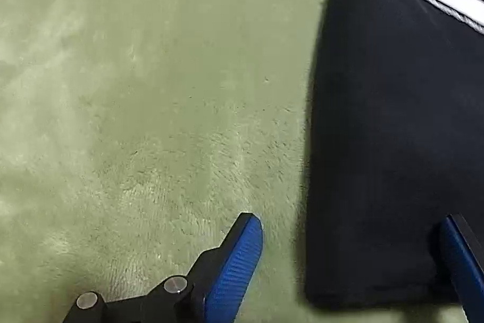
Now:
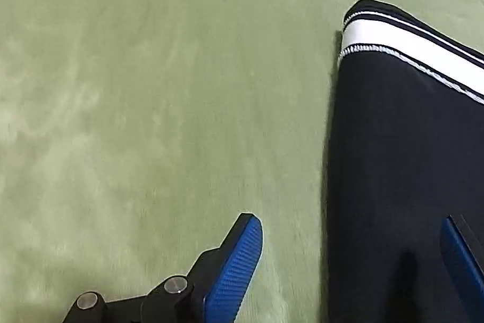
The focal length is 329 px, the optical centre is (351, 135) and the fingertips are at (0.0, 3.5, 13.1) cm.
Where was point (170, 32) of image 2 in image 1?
out of view
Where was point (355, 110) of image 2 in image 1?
[347, 25]
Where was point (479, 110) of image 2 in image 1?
[482, 42]
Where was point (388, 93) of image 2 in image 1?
[383, 14]
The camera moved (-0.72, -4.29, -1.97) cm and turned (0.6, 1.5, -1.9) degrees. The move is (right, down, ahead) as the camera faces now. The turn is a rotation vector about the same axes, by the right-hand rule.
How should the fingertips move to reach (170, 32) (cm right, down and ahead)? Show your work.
Same point in image 1: out of view, so can't triangulate
Depth by eye ≈ 20.3 cm
Right of the camera ≈ -13.1 cm
Down from the camera ≈ -7.5 cm
Offset = (right, down, depth) - fingertips = (-13.1, -7.5, 20.3) - (0.0, 3.5, 13.1) = (-13.1, -11.0, 7.2) cm
Between the fingers? no
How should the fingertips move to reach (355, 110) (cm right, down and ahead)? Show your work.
Same point in image 1: (347, 25)
Lens distortion: small
Corrected for the turn = (347, 25) rotated by (-0.6, -1.5, 1.9) degrees = (342, 29)
Parallax in y = 29 - 110 = -81 px
Pixels from centre = 29 - 135 = -106 px
Depth = (focal length · move down - pixels from centre · move ahead) / parallax = (329 · (-4.29) - (-106) · (-1.97)) / (-81) = (-1411.41 - 208.82) / (-81) = -1620.23 / (-81) = 20.0 cm
Right of the camera = (x - centre x) · depth / focal length = (355 - 351) · 20.0 / 329 = 0.2 cm
Down from the camera = (y - centre y) · depth / focal length = (110 - 135) · 20.0 / 329 = -1.5 cm
Offset = (right, down, depth) - fingertips = (0.2, -1.5, 20.0) - (0.0, 3.5, 13.1) = (0.2, -5.0, 6.9) cm
Between the fingers? no
